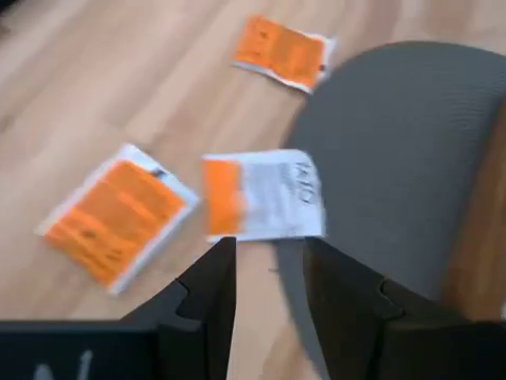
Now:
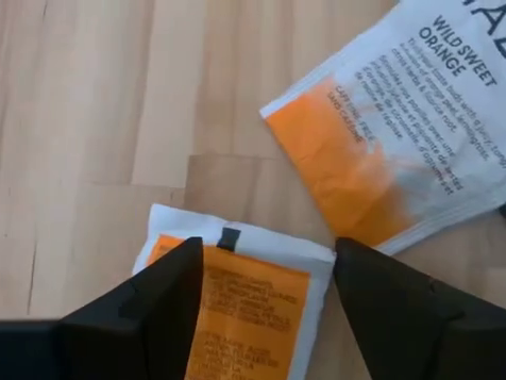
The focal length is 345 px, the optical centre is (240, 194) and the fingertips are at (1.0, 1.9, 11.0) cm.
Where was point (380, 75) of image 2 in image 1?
[258, 170]
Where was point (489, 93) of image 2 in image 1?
[289, 196]
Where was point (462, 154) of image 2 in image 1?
[272, 212]
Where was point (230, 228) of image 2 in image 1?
[162, 170]
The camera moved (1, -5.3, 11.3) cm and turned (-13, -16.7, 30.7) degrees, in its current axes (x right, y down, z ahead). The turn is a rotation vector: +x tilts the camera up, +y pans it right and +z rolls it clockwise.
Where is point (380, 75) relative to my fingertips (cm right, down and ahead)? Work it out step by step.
Same point in image 1: (258, 170)
Lens distortion: small
Without the rotation = (258, 170) rotated by (13, 16.7, -30.7) degrees = (323, 54)
Disparity in x = 323 − 380 = -57 px
Pixels from centre = 323 − 240 = 83 px
Depth = (focal length × move right − pixels from centre × move ahead) ÷ disparity = (345 × 1 − 83 × 11.3) ÷ (-57) = (345 − 937.9) ÷ (-57) = -592.9 ÷ (-57) = 10.4 cm
Right of the camera = (x − centre x) × depth ÷ focal length = (380 − 240) × 10.4 ÷ 345 = 4.2 cm
Down from the camera = (y − centre y) × depth ÷ focal length = (75 − 194) × 10.4 ÷ 345 = -3.6 cm
Offset = (right, down, depth) − fingertips = (4.2, -3.6, 10.4) − (1.0, 1.9, 11.0) = (3.2, -5.5, -0.6) cm
Would closing now pinch that exact spot? no
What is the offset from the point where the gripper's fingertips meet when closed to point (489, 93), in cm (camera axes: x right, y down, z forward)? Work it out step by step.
Same point in image 1: (289, 196)
Lens distortion: small
Without the rotation = (289, 196) rotated by (13, 16.7, -30.7) degrees = (369, 59)
Disparity in x = 369 − 489 = -120 px
Pixels from centre = 369 − 240 = 129 px
Depth = (focal length × move right − pixels from centre × move ahead) ÷ disparity = (345 × 1 − 129 × 11.3) ÷ (-120) = (345 − 1457.7) ÷ (-120) = -1112.7 ÷ (-120) = 9.3 cm
Right of the camera = (x − centre x) × depth ÷ focal length = (489 − 240) × 9.3 ÷ 345 = 6.7 cm
Down from the camera = (y − centre y) × depth ÷ focal length = (93 − 194) × 9.3 ÷ 345 = -2.7 cm
Offset = (right, down, depth) − fingertips = (6.7, -2.7, 9.3) − (1.0, 1.9, 11.0) = (5.7, -4.6, -1.7) cm
Would closing now pinch that exact spot? no
